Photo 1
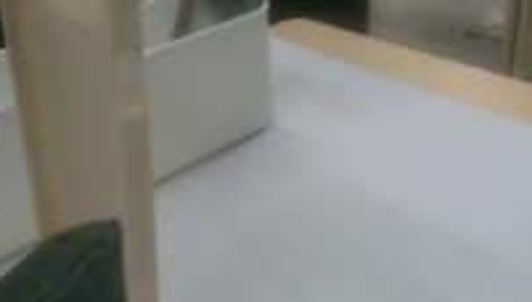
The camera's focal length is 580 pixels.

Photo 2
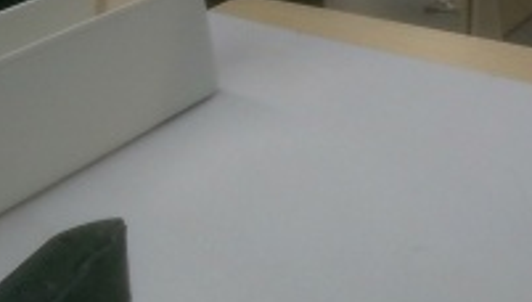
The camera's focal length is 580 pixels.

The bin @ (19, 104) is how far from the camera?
roughly 37 cm
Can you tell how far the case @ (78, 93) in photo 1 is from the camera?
roughly 20 cm
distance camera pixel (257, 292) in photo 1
roughly 31 cm
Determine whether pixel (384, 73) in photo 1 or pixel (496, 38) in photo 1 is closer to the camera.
pixel (384, 73) in photo 1
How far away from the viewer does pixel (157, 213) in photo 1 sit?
roughly 38 cm
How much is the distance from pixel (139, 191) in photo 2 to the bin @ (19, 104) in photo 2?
roughly 9 cm
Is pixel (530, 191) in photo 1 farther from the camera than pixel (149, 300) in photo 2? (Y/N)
Y
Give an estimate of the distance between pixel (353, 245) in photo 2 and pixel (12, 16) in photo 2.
roughly 31 cm
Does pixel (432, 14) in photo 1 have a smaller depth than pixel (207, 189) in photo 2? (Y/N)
N
